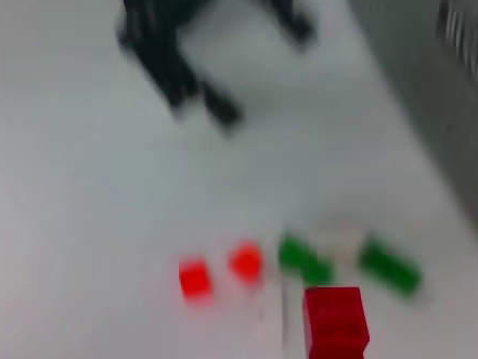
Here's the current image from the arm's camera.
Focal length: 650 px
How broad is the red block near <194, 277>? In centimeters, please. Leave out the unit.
1.6
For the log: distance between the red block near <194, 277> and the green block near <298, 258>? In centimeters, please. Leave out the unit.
5.6
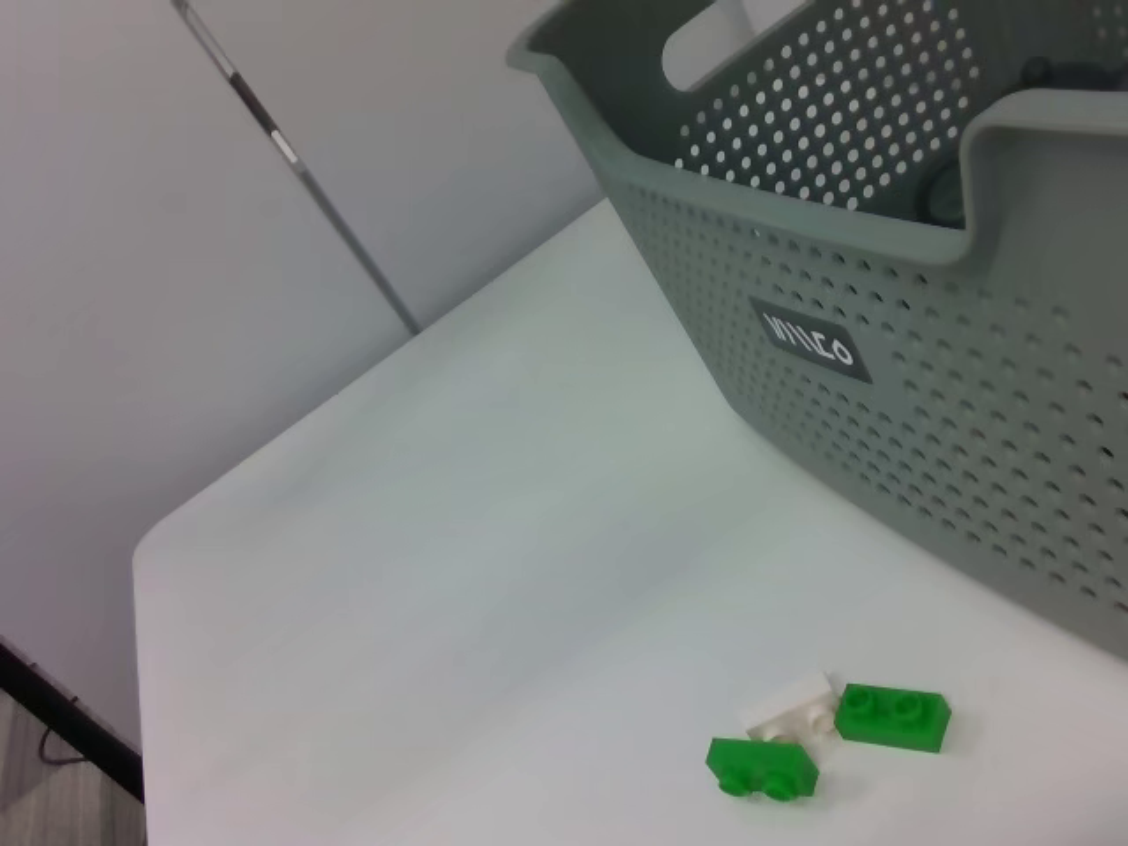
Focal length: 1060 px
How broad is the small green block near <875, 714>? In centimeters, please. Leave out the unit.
1.7
